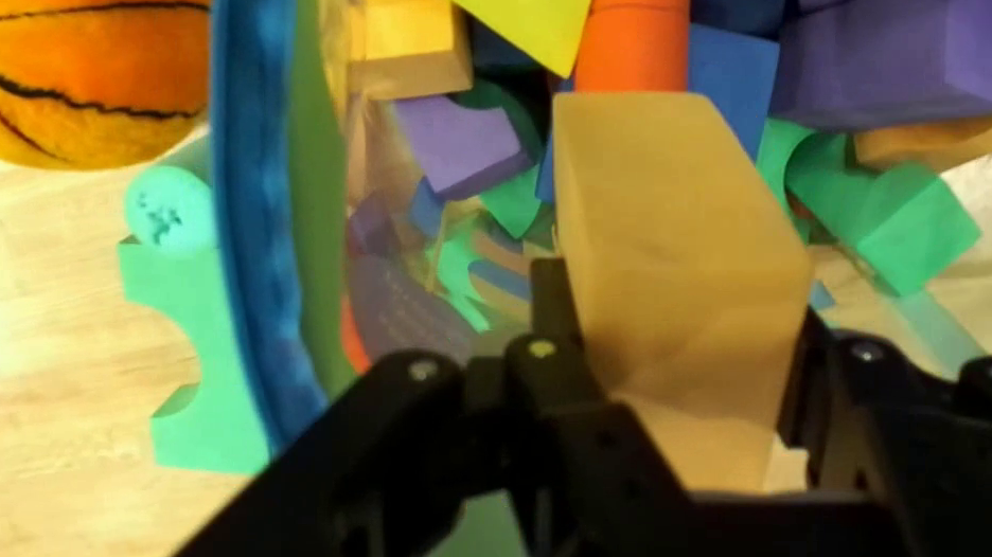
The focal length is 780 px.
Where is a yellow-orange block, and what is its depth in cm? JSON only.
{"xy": [680, 245], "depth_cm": 13.3}
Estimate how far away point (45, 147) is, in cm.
34.5
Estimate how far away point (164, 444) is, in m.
0.477
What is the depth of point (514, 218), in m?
0.312
